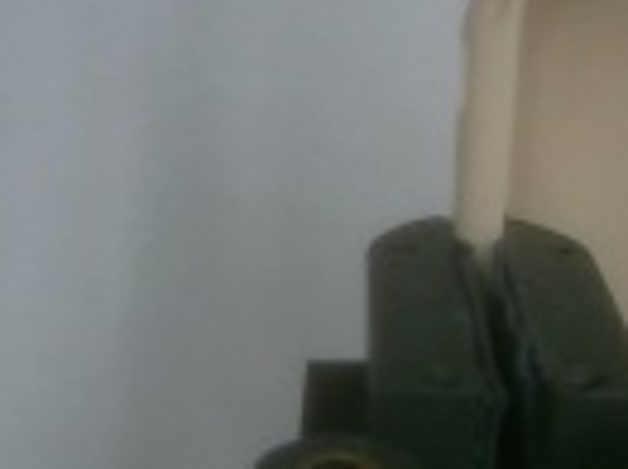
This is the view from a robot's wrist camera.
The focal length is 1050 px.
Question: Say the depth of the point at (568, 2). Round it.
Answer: 9 centimeters

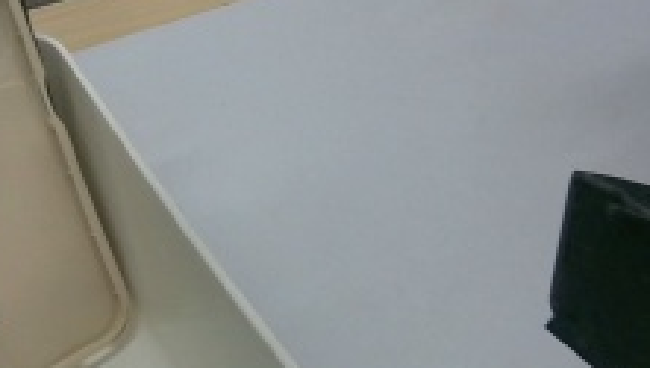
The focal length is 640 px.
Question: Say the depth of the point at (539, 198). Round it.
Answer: 36 centimeters

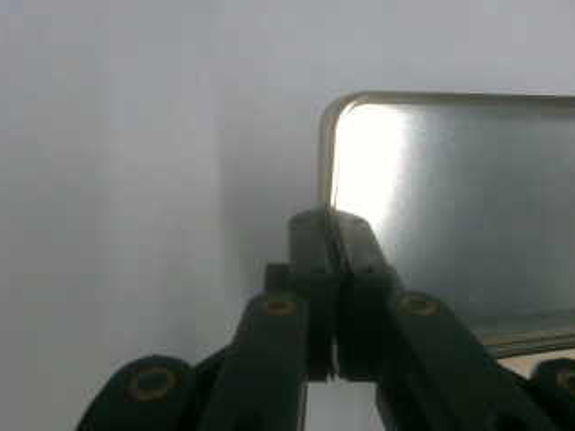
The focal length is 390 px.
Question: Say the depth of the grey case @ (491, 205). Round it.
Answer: 11 centimeters

